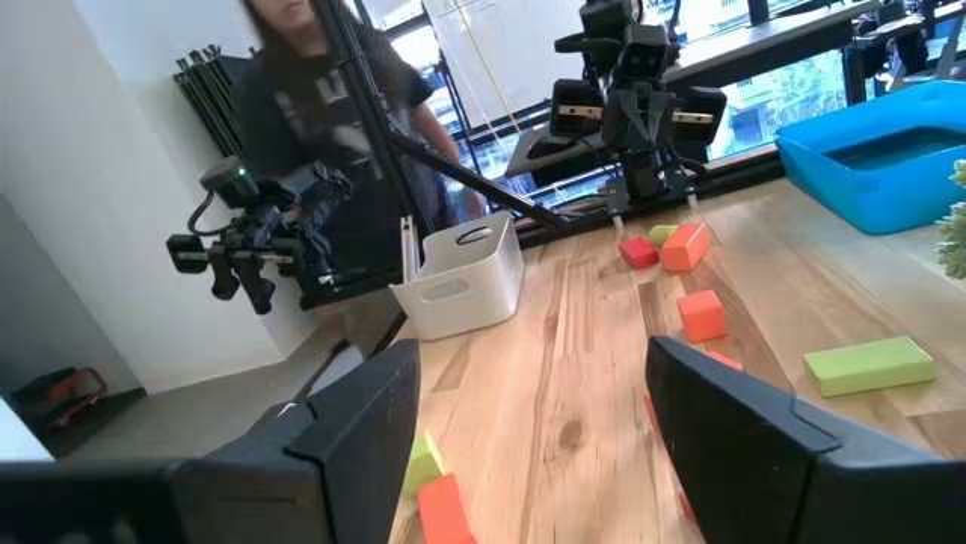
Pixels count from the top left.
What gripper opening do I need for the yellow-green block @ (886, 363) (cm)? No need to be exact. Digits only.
3

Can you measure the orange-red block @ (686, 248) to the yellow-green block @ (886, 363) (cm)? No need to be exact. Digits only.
24

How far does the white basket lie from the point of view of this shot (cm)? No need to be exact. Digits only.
56

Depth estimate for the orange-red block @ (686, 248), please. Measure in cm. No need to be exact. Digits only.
52

